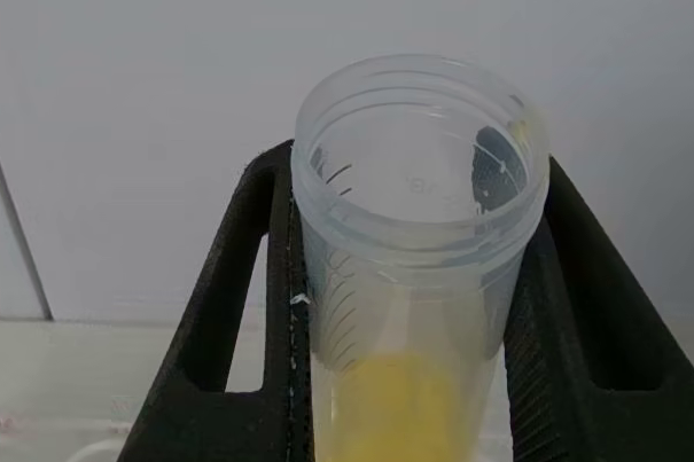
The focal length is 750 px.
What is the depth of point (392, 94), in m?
0.118
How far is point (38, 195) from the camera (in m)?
0.306
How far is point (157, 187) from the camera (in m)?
0.302
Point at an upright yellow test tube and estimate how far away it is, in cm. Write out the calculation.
Position in the image: (406, 312)
Edge pixels: (308, 286), (514, 291)
Size in the image = √((514 − 308)² + (291 − 286)²) = 206 px
Actual size ≈ 2.8 cm
Distance from the camera = focal length × actual size / size in the image = 750 × 2.8 / 206 = 10.2 cm
